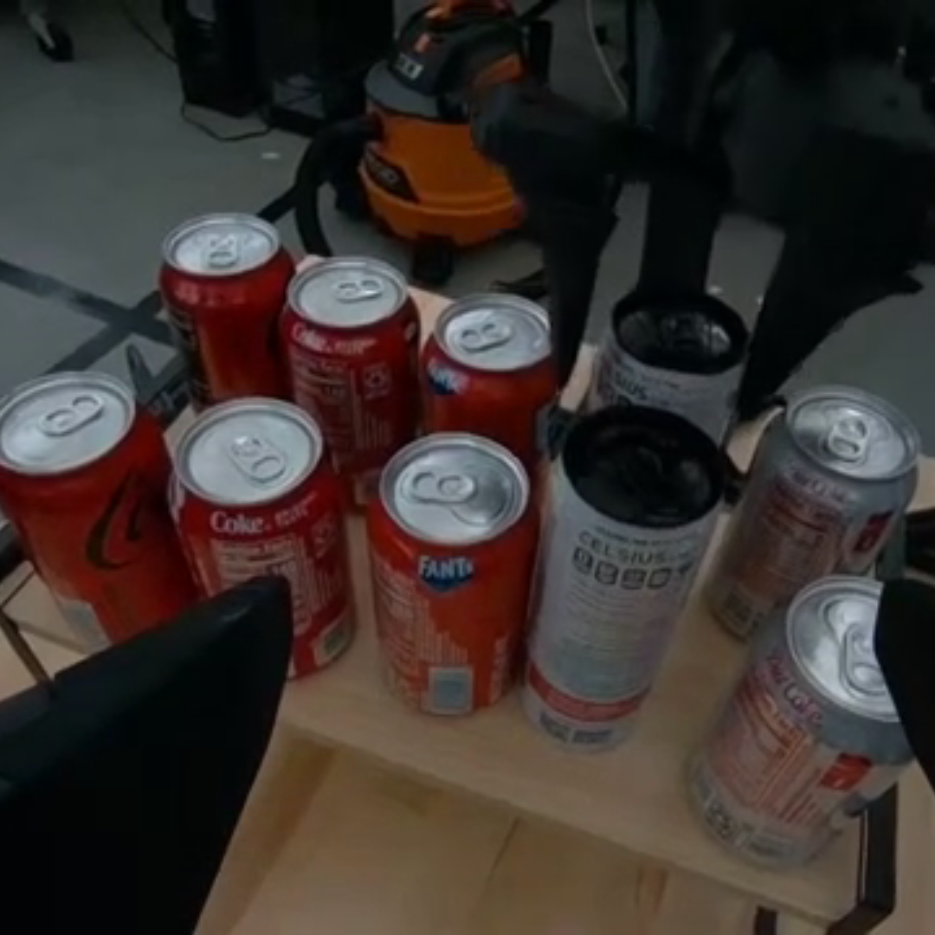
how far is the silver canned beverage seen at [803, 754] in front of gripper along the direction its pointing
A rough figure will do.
About 13 cm along the axis.

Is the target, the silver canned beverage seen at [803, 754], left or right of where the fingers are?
Easy: right.

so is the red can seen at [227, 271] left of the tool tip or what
yes

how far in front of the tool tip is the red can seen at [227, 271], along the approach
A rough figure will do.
Approx. 30 cm.

